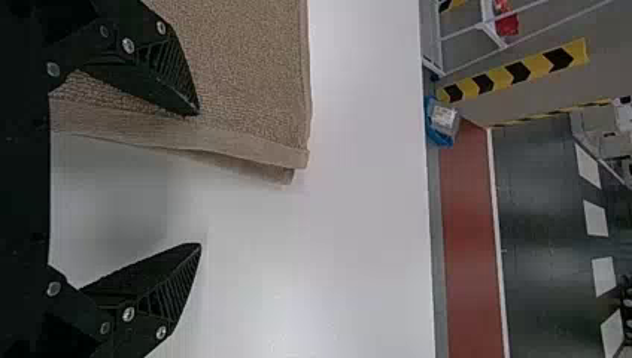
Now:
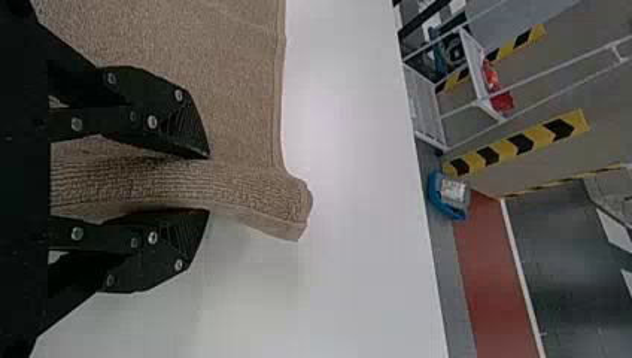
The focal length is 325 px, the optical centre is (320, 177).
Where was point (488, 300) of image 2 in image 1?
[461, 220]
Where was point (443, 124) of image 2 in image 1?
[442, 47]
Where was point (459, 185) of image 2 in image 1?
[450, 112]
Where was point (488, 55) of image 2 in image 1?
out of view
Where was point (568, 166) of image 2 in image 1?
[559, 99]
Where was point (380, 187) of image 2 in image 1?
[387, 99]
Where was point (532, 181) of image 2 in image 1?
[521, 112]
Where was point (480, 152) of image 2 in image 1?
[476, 79]
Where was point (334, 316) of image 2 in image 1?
[343, 206]
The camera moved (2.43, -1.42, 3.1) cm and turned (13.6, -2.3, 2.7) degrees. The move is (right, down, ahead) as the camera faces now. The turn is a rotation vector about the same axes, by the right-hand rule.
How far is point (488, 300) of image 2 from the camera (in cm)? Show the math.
Same point in image 1: (461, 220)
Lens distortion: small
With the camera's turn undone = (461, 220) rotated by (-13.6, 2.3, -2.7) degrees = (490, 297)
Disparity in y = 297 - 300 = -3 px, too small to triangulate
Depth by eye: about 205.4 cm
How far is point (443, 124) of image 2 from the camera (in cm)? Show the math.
Same point in image 1: (442, 47)
Lens distortion: small
With the camera's turn undone = (442, 47) rotated by (-13.6, 2.3, -2.7) degrees = (444, 123)
Disparity in x = 444 - 443 = 1 px, too small to triangulate
Depth by eye: about 221.2 cm
